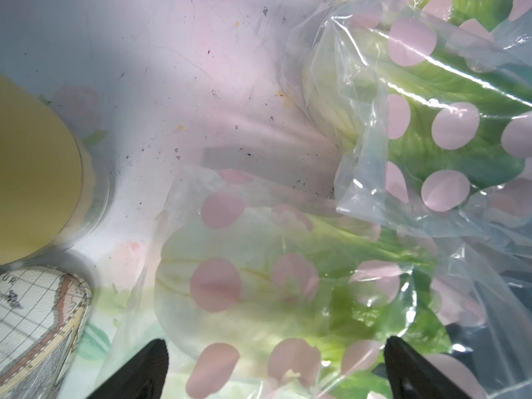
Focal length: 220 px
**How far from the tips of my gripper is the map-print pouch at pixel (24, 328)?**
I'd put it at 18.1 cm.

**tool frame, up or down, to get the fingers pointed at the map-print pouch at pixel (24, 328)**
Move the gripper down.

